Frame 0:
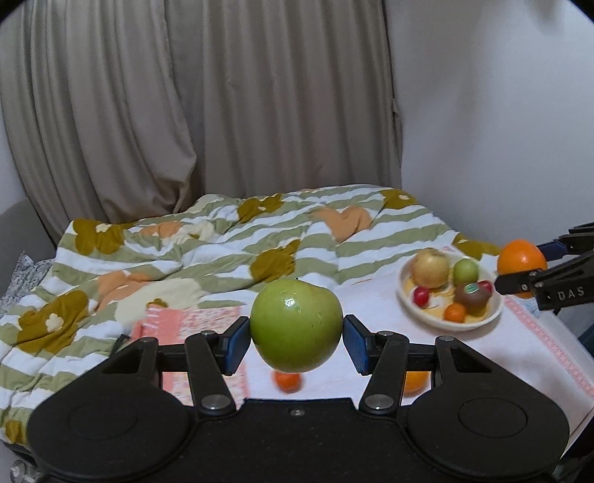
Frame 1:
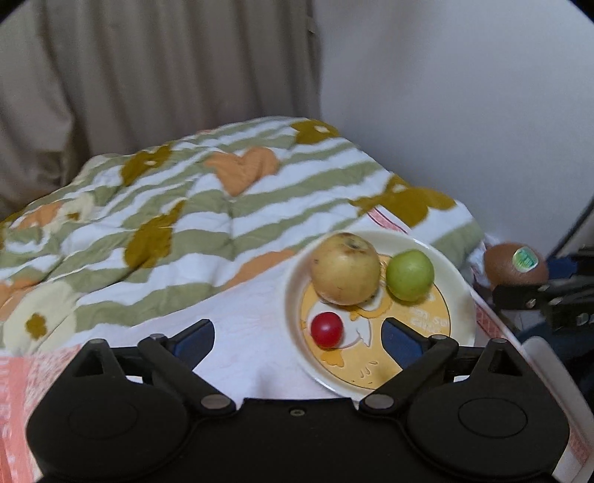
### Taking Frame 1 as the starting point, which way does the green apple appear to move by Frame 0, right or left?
left

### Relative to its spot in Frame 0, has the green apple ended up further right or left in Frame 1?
right

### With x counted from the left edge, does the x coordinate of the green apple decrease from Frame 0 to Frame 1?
no

